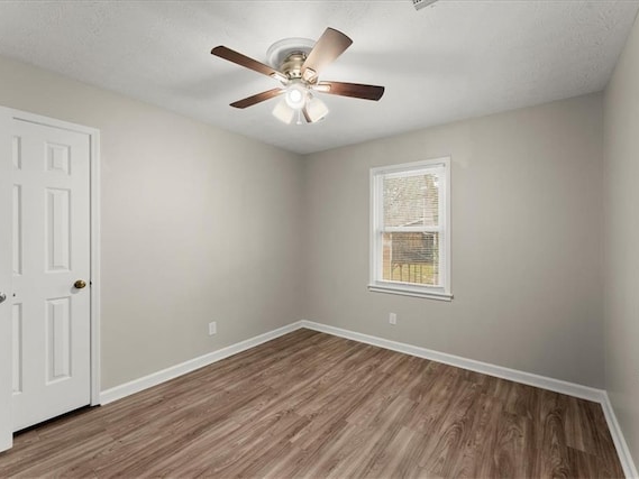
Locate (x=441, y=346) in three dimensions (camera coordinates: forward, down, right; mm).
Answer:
(3361, 1146, 1315)

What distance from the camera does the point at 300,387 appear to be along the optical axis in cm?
282

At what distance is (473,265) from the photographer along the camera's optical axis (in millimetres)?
3166

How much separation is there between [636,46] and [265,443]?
126 inches

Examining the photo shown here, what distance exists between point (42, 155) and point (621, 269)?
4009 mm

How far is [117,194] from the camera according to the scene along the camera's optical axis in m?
2.61

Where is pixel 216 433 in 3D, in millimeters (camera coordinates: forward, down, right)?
(2174, 1351, -718)

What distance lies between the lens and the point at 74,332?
2378 millimetres

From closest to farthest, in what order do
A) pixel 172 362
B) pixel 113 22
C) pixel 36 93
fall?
pixel 113 22, pixel 36 93, pixel 172 362

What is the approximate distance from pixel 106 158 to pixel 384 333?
11.0ft

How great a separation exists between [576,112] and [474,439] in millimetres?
2704

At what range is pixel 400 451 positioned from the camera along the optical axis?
200 cm

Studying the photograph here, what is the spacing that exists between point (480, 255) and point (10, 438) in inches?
153

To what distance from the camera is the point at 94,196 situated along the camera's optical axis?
2468mm

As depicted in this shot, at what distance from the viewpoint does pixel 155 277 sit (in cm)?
286

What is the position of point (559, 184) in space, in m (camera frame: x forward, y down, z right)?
(2.71, -0.47, 2.08)

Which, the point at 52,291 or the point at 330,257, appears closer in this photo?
the point at 52,291

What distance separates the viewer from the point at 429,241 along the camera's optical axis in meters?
3.53

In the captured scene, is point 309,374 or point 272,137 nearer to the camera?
point 309,374

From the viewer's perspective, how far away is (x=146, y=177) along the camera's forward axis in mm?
2801

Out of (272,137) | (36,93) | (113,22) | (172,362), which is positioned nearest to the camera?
(113,22)

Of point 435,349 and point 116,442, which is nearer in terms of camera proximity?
point 116,442

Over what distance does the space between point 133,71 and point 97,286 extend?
166 cm
